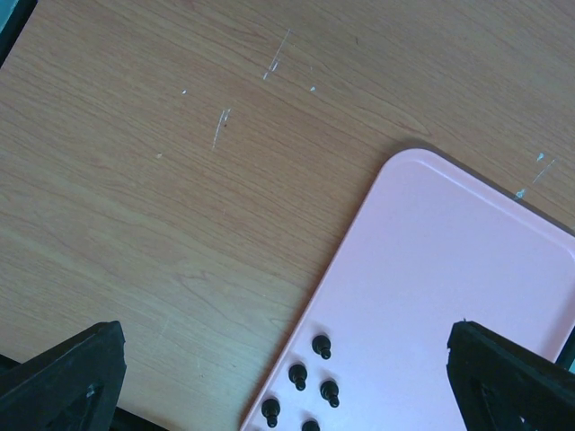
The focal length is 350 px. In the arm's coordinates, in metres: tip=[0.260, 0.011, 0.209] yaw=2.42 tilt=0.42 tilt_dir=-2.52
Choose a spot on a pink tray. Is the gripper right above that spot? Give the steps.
Pink tray: pixel (437, 251)
Going straight down, the gripper lands at: (262, 254)
Gap right in the image ≈ 0.152 m
Gap up in the image ≈ 0.000 m
Image right, in the arm's axes = (cos(yaw), sin(yaw)) = (cos(2.42), sin(2.42)) = (-0.751, 0.661)
Image up, in the arm's axes = (-sin(yaw), cos(yaw)) = (-0.661, -0.751)
Move = gap right × image right + gap up × image up = 0.152 × (-0.751, 0.661) + 0.000 × (-0.661, -0.751) = (-0.114, 0.100) m
Target = tip + move = (0.260, 0.011) + (-0.114, 0.100) = (0.146, 0.111) m
Distance to move = √((-0.114)² + 0.100²) = 0.152 m
Lined up (within 0.02 m)? 0.152 ≥ 0.02, so no
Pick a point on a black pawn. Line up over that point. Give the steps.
Black pawn: pixel (298, 373)
Going straight down, the gripper lands at: (262, 254)
Gap right in the image ≈ 0.029 m
Gap up in the image ≈ -0.098 m
Image right, in the arm's axes = (cos(yaw), sin(yaw)) = (cos(2.42), sin(2.42)) = (-0.751, 0.661)
Image up, in the arm's axes = (-sin(yaw), cos(yaw)) = (-0.661, -0.751)
Move = gap right × image right + gap up × image up = 0.029 × (-0.751, 0.661) + (-0.098) × (-0.661, -0.751) = (0.043, 0.093) m
Target = tip + move = (0.260, 0.011) + (0.043, 0.093) = (0.303, 0.104) m
Distance to move = √(0.043² + 0.093²) = 0.102 m
Lined up already (within 0.02 m)? 0.102 ≥ 0.02, so no
